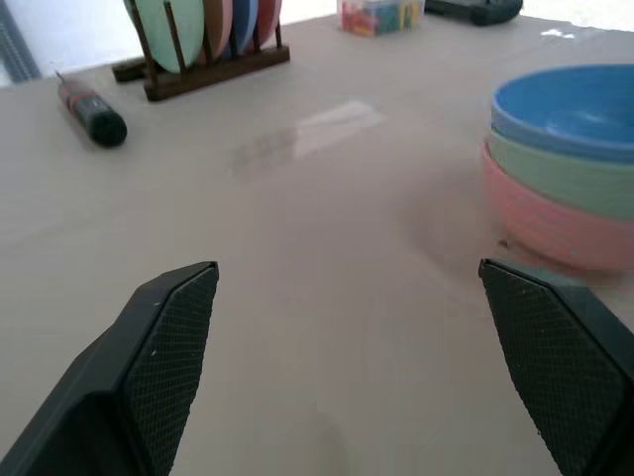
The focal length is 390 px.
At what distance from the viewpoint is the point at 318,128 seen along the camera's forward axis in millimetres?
395

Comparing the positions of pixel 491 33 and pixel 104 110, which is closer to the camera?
pixel 104 110

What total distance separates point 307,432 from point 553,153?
0.167 meters

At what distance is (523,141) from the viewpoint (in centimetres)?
19.1

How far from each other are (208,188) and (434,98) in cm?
27.0

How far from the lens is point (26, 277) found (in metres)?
0.258

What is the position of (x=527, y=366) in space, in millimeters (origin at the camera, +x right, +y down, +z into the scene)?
(44, 26, 82)

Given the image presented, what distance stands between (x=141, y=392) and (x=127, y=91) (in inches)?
22.50

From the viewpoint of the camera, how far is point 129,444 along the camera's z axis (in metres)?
0.061

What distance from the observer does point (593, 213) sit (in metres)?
0.179

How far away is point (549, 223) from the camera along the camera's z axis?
194 mm

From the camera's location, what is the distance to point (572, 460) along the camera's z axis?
0.222 feet

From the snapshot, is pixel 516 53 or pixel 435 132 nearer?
pixel 435 132

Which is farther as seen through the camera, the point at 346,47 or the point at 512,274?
the point at 346,47

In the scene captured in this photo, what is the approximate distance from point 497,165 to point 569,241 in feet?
0.178

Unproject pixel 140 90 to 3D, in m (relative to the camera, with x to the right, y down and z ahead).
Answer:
(-0.242, -0.206, 0.527)

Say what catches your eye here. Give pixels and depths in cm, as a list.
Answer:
- pink bowl [550,225]: 19.4 cm
- green bowl [565,175]: 18.0 cm

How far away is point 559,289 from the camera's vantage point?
75 millimetres
